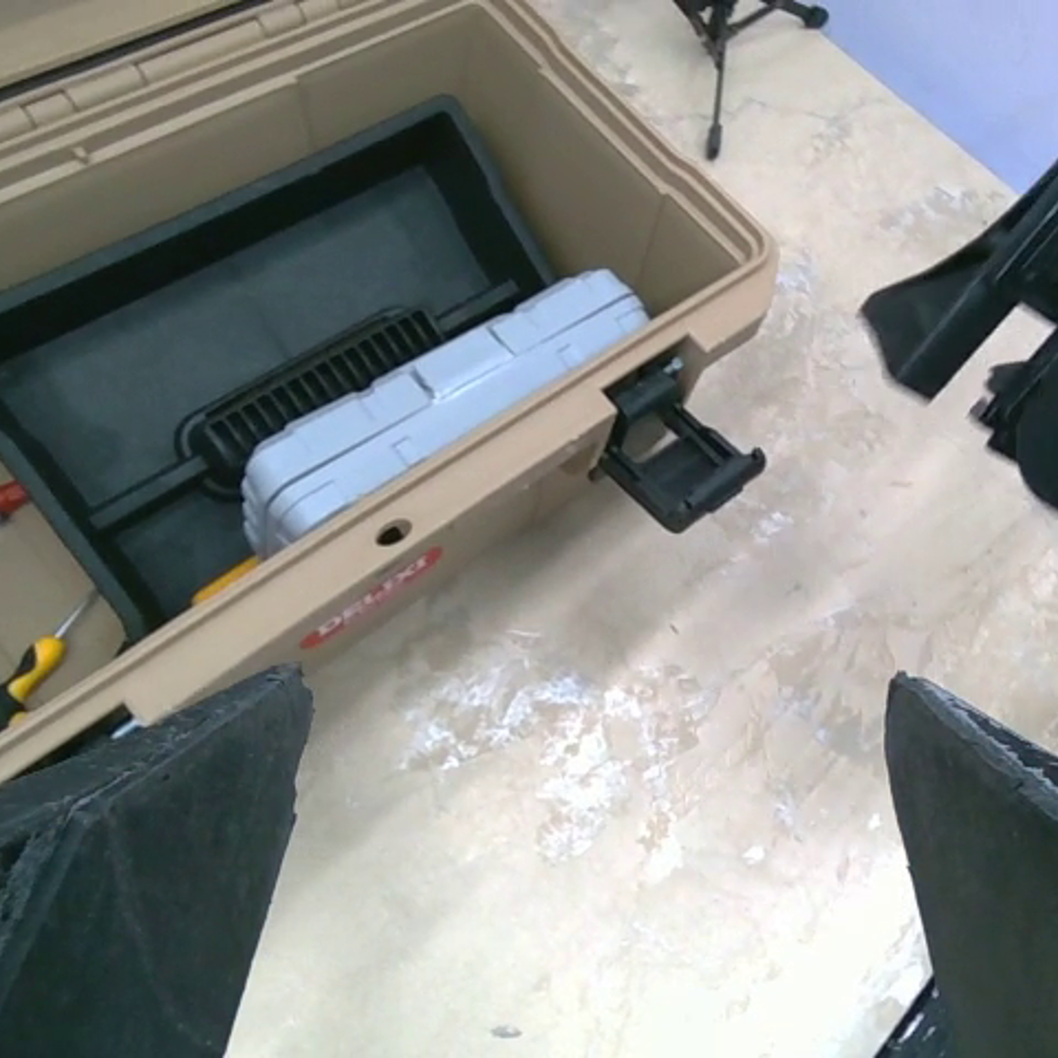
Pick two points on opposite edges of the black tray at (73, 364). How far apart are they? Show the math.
Actual size: about 27.5 cm
Edges: (28, 486), (477, 139)
Apparent size = sqrt((477 - 28)^2 + (486 - 139)^2) = 567 px
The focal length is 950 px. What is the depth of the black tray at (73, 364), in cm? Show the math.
Distance = focal length * actual size / apparent size = 950 * 27.5 / 567 = 46.1 cm
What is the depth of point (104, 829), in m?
0.089
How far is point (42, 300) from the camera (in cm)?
41.3
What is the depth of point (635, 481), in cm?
41.8
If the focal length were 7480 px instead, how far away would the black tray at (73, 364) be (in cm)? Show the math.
Distance = focal length * actual size / apparent size = 7480 * 27.5 / 567 = 362.8 cm
